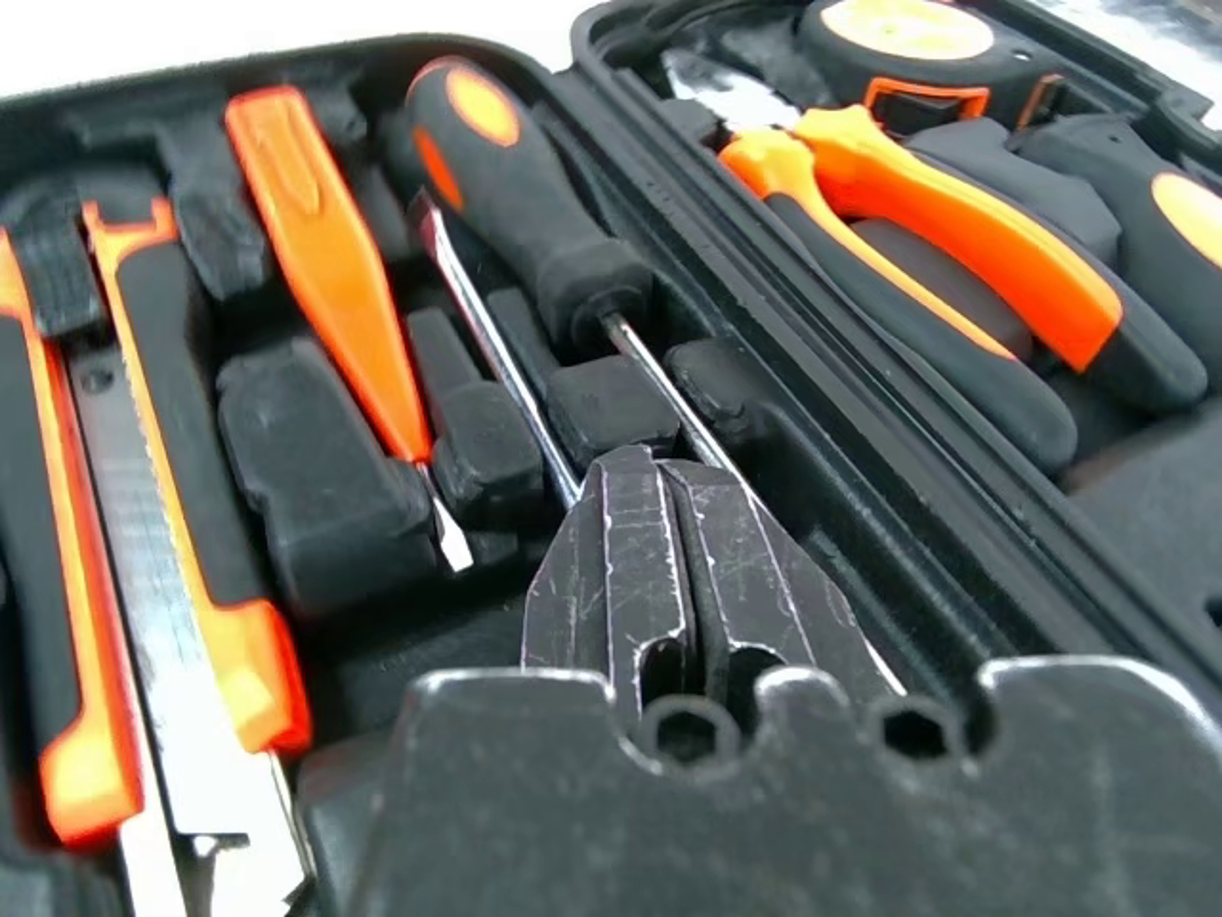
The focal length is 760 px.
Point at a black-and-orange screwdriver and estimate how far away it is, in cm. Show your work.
Location: (506, 182)
Edge pixels: (541, 312), (625, 243)
Apparent size = √((625 - 541)² + (312 - 243)²) = 109 px
True size ≈ 2.2 cm
Depth = focal length · true size / apparent size = 760 · 2.2 / 109 = 15.3 cm
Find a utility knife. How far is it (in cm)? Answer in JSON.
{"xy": [163, 518], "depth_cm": 11.7}
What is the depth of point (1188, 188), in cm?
17.1
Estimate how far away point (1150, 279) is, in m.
0.16
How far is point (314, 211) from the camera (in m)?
0.15
